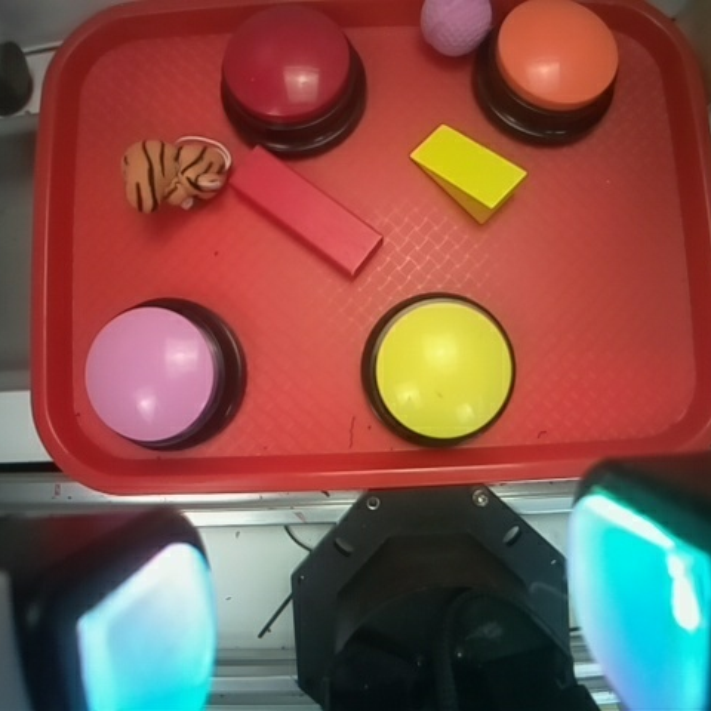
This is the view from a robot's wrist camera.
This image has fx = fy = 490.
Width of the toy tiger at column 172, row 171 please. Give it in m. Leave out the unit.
0.036
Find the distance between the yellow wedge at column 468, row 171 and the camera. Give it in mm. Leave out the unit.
277
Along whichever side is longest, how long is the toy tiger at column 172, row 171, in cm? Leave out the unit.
5.8
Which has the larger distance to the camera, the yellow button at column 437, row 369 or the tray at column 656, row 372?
tray
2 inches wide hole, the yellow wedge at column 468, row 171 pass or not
yes
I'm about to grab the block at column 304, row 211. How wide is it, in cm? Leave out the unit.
2.8
